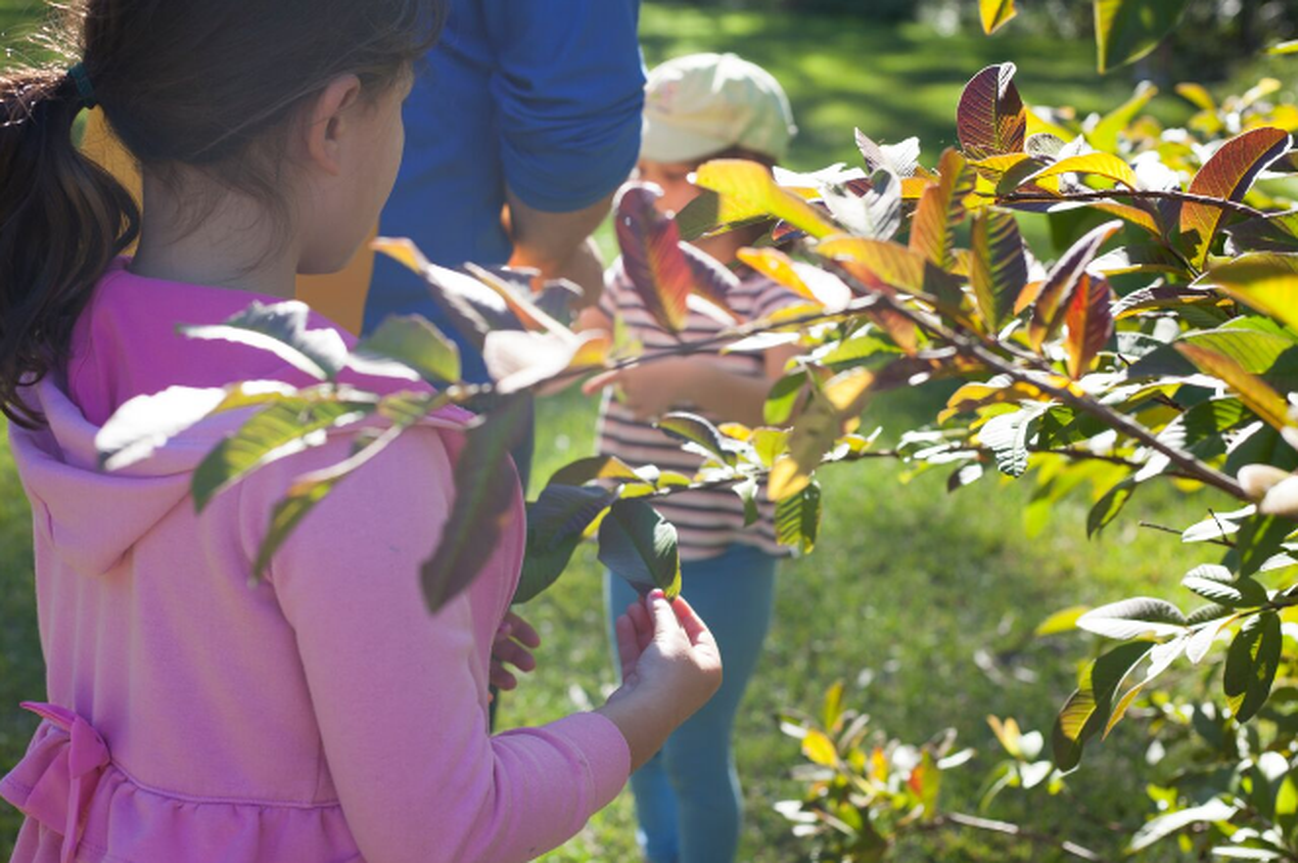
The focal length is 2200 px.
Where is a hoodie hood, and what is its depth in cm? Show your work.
Pixel: (120, 376)
Edge pixels: (34, 513), (273, 298)
Size in pixels = sqrt((273 - 34)**2 + (513 - 298)**2) = 321 px
True size ~ 24.4 cm
Distance = focal length * true size / size in pixels = 2200 * 24.4 / 321 = 167.2 cm
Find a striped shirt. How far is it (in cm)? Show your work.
Pixel: (666, 453)
Edge pixels: (619, 261), (705, 558)
Size in pixels = sqrt((705 - 619)**2 + (558 - 261)**2) = 309 px
True size ~ 36.6 cm
Distance = focal length * true size / size in pixels = 2200 * 36.6 / 309 = 260.6 cm
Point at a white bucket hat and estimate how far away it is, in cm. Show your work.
Pixel: (713, 110)
Edge pixels: (645, 110), (791, 110)
Size in pixels = 791 - 645 = 146 px
True size ~ 18.2 cm
Distance = focal length * true size / size in pixels = 2200 * 18.2 / 146 = 274.2 cm
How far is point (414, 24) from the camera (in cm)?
174.8
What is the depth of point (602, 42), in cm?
229.2
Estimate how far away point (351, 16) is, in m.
1.704
